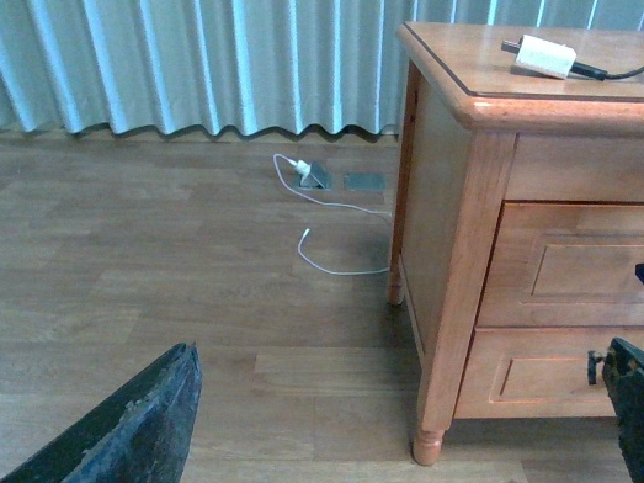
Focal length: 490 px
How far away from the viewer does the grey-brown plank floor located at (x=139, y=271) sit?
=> 1077 mm.
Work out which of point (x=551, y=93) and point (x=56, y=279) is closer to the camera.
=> Point (x=551, y=93).
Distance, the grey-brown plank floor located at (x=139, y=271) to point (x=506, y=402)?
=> 804 mm.
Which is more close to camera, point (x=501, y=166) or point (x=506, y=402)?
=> Point (x=501, y=166).
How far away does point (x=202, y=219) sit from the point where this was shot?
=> 1280 mm.
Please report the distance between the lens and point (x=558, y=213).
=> 439 mm.
